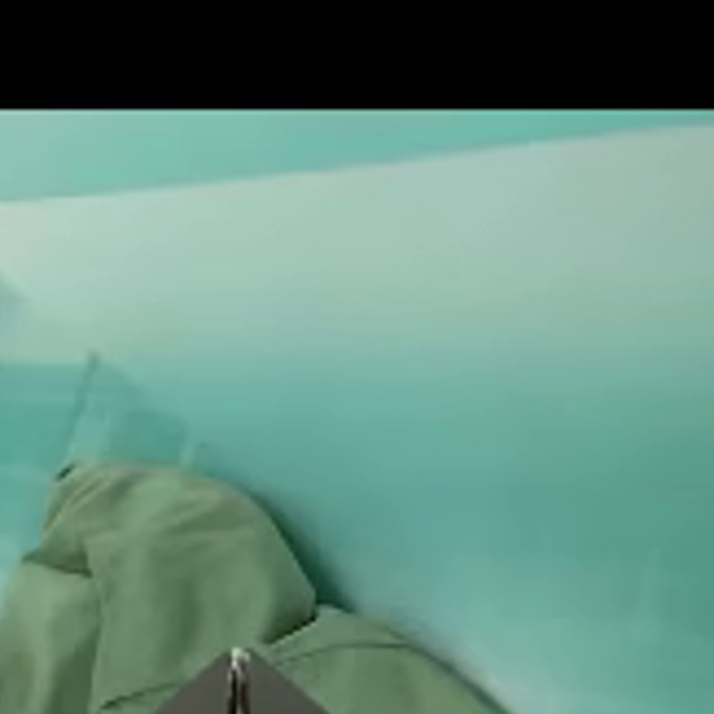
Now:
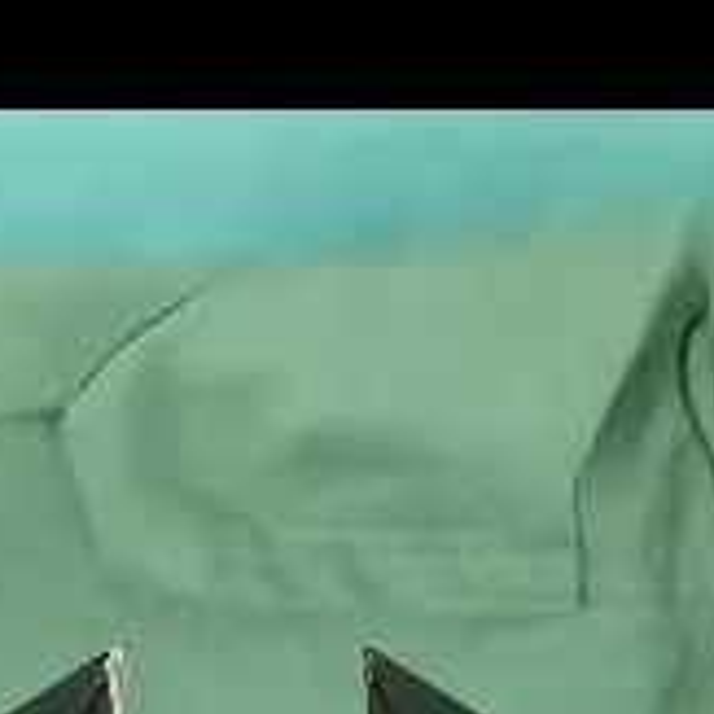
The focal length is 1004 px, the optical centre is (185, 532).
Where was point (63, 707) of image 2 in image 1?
on the gripper
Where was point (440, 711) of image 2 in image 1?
on the gripper
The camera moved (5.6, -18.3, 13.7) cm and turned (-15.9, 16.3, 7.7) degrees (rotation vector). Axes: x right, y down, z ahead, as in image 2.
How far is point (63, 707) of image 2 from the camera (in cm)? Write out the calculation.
In image 1: it moves with the camera, so can't triangulate
Estimated depth ≈ 14.2 cm
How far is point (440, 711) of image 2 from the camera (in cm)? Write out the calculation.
In image 1: it moves with the camera, so can't triangulate
Estimated depth ≈ 14.2 cm
